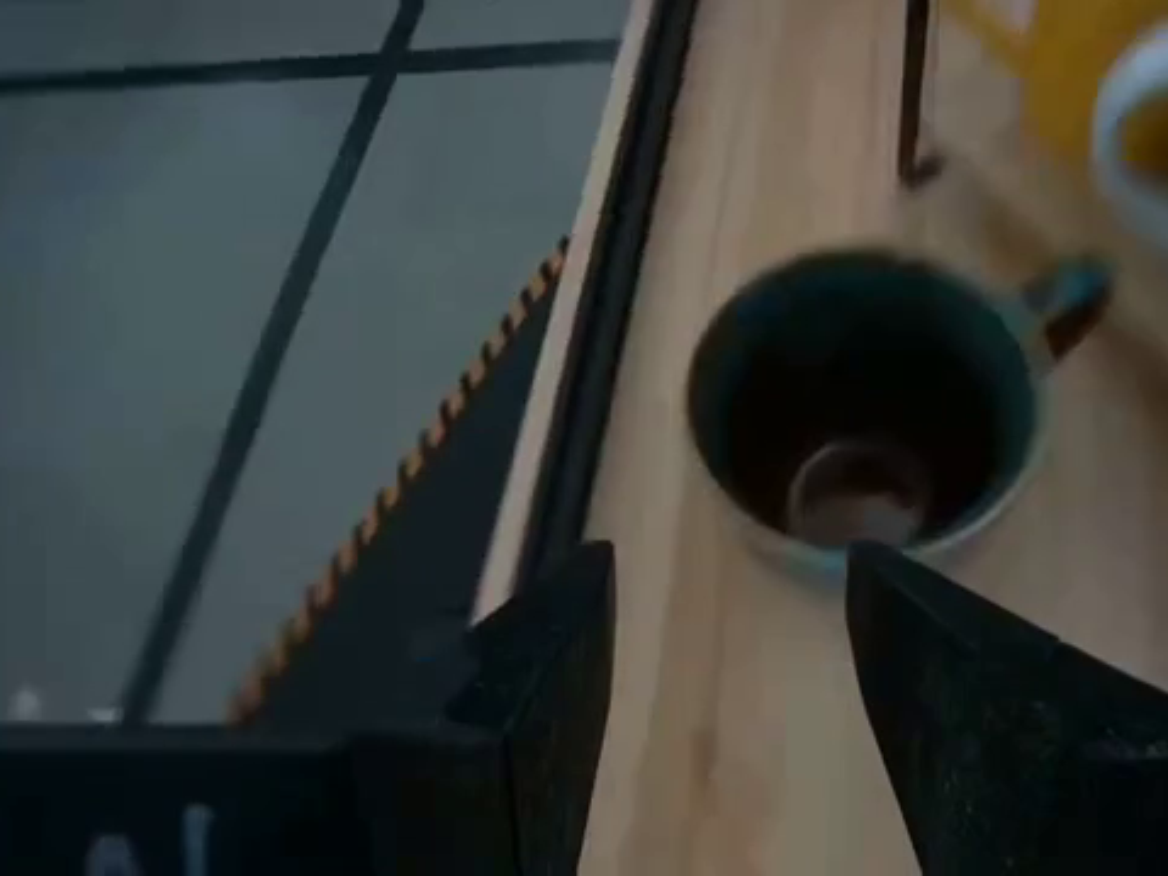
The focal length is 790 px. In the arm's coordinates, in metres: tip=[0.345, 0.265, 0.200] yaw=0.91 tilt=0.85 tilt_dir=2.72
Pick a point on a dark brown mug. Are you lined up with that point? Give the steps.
Dark brown mug: pixel (867, 451)
Going straight down, the gripper lands at: (849, 740)
Offset right in the image: about 0.017 m
Offset up in the image: about 0.100 m
Image right, in the arm's axes = (cos(yaw), sin(yaw)) = (cos(0.91), sin(0.91)) = (0.614, 0.790)
Image up, in the arm's axes = (-sin(yaw), cos(yaw)) = (-0.790, 0.614)
Move = offset right * image right + offset up * image up = 0.017 * (0.614, 0.790) + 0.100 * (-0.790, 0.614) = (-0.069, 0.075) m
Target = tip + move = (0.345, 0.265) + (-0.069, 0.075) = (0.276, 0.340) m
Length of the move = sqrt((-0.069)^2 + 0.075^2) = 0.102 m
Lined up (within 0.02 m)? 0.102 >= 0.02, so no
